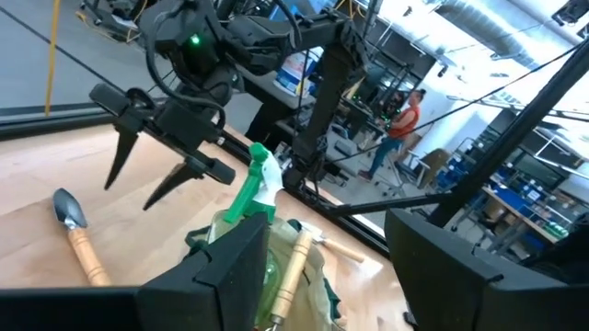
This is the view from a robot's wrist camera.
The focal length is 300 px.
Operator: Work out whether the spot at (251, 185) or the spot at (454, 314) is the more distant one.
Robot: the spot at (251, 185)
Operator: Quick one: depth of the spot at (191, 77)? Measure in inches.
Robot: approx. 13.4 inches
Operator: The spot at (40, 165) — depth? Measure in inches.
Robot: approx. 15.7 inches
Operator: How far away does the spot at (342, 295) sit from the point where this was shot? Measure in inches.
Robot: approx. 21.3 inches
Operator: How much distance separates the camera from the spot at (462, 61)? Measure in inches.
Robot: approx. 192.2 inches
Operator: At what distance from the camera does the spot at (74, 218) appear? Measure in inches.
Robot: approx. 13.6 inches
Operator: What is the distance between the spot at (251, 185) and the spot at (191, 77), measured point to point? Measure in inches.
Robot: approx. 6.4 inches
